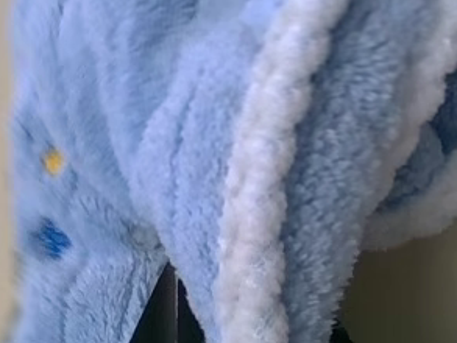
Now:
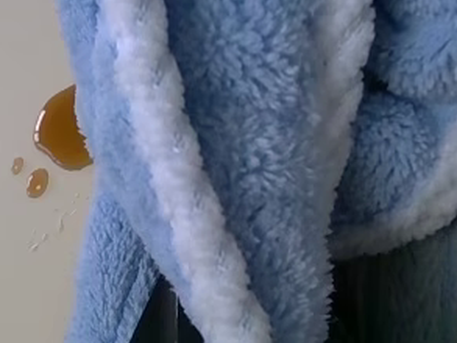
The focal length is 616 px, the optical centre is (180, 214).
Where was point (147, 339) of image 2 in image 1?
on the gripper
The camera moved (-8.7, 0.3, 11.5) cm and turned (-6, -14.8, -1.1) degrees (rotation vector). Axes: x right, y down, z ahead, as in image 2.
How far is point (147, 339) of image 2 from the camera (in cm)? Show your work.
Same point in image 1: it moves with the camera, so can't triangulate
Estimated depth ≈ 8.8 cm
